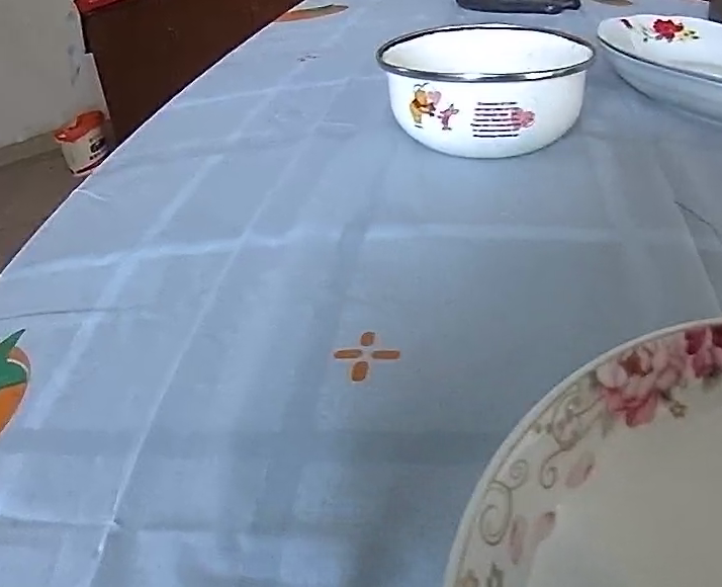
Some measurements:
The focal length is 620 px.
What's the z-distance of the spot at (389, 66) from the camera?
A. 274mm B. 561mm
A.
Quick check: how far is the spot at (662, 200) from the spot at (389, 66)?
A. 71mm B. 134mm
B.
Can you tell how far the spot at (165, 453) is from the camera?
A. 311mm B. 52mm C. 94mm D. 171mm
D.
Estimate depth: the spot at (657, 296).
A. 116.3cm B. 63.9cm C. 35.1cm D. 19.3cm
D.
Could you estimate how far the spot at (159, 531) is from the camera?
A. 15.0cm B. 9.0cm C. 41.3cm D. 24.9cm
A.
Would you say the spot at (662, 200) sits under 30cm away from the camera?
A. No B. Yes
B.
